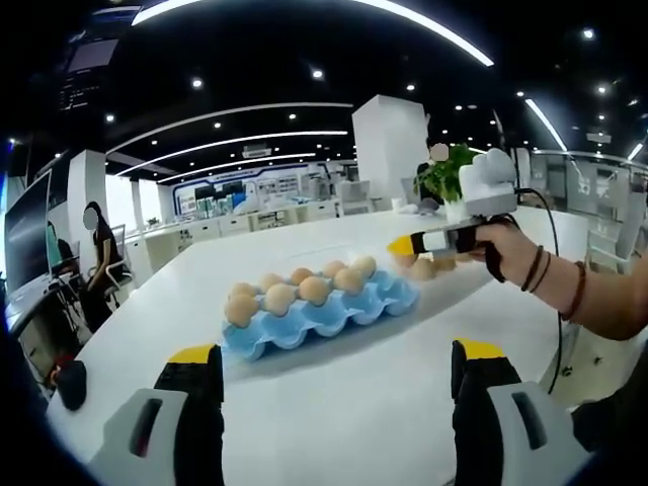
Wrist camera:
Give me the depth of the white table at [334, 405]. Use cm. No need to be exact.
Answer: 14 centimetres
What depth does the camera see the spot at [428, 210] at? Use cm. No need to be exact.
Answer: 107 centimetres
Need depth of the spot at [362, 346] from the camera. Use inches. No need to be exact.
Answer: 9 inches
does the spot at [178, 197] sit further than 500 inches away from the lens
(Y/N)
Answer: N
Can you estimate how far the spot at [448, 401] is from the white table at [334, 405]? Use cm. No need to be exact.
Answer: 10 centimetres
